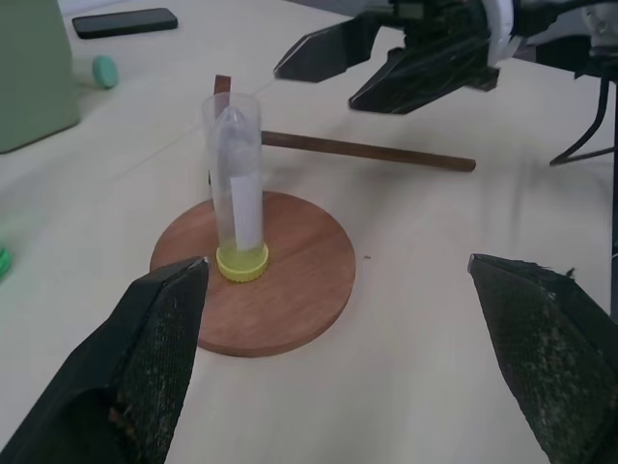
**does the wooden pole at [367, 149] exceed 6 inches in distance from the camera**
yes

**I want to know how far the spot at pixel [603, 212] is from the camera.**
It's about 33.0 centimetres away.

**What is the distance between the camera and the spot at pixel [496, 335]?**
It's 9.0 centimetres away.

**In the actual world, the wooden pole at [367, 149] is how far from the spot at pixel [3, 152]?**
It's about 33.9 centimetres.

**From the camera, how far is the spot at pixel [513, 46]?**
The depth is 21.6 centimetres.

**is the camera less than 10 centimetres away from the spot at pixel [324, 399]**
no

